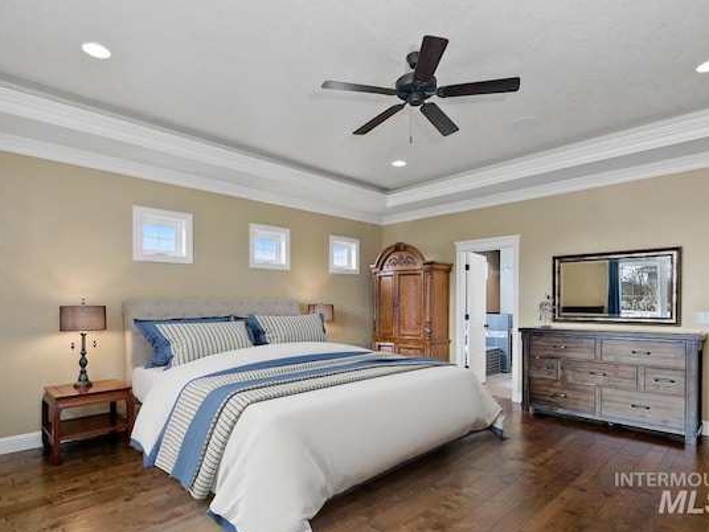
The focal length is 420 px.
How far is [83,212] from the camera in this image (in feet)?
13.1

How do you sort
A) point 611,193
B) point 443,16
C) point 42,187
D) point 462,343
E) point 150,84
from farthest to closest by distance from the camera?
1. point 462,343
2. point 611,193
3. point 42,187
4. point 150,84
5. point 443,16

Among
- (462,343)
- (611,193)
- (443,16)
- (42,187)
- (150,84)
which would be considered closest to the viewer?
(443,16)

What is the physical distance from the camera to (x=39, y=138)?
12.0 feet

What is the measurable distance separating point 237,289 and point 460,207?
328cm

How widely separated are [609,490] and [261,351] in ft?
9.18

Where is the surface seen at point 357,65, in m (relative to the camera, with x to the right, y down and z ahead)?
(0.02, -1.38, 2.94)

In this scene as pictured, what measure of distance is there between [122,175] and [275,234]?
6.36 feet

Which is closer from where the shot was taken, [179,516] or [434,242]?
[179,516]

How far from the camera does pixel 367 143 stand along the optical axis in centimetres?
437

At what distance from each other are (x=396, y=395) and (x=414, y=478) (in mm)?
628

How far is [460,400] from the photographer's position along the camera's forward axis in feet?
11.6

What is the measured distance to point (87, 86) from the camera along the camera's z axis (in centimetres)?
321

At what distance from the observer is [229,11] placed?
2387mm

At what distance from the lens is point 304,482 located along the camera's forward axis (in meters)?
2.25

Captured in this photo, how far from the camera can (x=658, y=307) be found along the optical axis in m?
4.34

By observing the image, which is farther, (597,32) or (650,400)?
(650,400)

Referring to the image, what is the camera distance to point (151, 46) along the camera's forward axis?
8.88ft

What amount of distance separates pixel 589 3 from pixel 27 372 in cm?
491

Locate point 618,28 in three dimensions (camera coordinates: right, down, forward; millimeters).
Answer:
(1556, -1400, 2514)

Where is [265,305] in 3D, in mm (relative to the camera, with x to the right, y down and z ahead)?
(-1100, 482, 5206)

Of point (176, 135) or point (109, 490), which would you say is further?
point (176, 135)

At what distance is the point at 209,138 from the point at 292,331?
2186 mm
